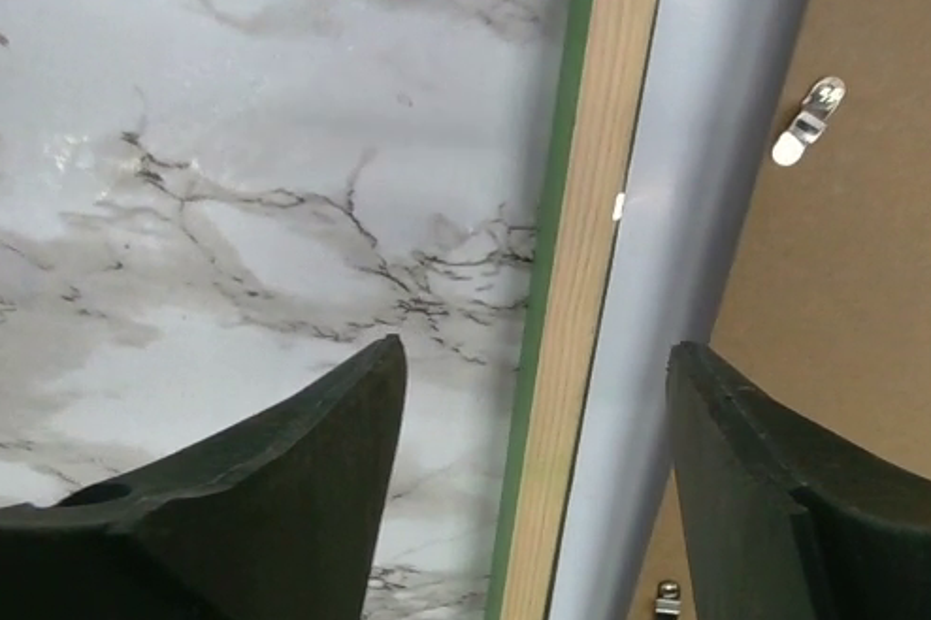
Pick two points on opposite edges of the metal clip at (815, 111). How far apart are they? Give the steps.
True size ≈ 2.6 cm
Edge pixels: (781, 164), (838, 77)
Size in pixels = √((838 - 781)² + (164 - 77)²) = 104 px
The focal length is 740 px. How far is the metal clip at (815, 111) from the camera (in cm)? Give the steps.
Depth = focal length · true size / size in pixels = 740 · 2.6 / 104 = 18.5 cm
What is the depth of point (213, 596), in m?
0.067
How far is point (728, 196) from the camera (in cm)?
22.6
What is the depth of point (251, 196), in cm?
19.1
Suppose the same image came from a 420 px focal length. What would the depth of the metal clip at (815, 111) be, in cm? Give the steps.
Depth = focal length · true size / size in pixels = 420 · 2.6 / 104 = 10.5 cm
